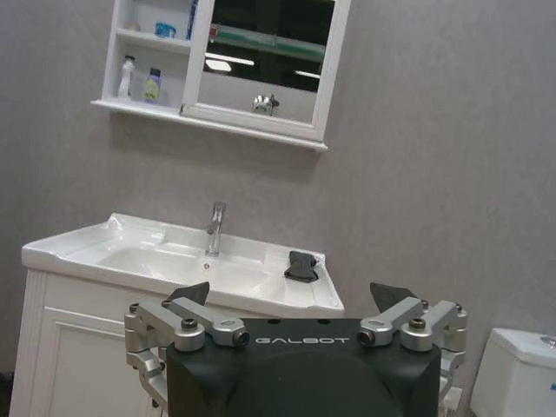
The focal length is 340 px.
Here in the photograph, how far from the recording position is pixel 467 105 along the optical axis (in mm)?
1085

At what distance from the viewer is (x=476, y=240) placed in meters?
1.125

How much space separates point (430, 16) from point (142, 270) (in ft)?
3.870

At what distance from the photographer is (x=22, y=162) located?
1.150 m

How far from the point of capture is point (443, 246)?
113.1 centimetres

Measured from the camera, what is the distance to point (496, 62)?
107.0 centimetres

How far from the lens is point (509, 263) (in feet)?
3.707

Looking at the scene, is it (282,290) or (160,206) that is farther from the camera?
(160,206)

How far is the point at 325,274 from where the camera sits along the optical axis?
1.003 meters

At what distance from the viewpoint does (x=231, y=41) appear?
3.369 feet

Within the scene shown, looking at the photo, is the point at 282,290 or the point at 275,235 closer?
the point at 282,290

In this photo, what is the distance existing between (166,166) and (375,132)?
0.699 metres

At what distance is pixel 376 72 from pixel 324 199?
440 mm

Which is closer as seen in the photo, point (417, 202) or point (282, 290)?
point (282, 290)

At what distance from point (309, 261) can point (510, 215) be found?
688 mm

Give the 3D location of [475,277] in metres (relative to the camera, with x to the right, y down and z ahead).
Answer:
(0.681, 0.225, 1.138)

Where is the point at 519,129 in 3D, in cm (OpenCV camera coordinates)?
(79.2, -26.5, 108.7)

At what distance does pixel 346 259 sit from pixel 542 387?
69.4 centimetres

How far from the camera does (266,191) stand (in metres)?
1.132

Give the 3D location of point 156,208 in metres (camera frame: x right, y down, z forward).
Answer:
(-0.397, -0.010, 1.151)

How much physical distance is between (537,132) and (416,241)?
0.519 metres
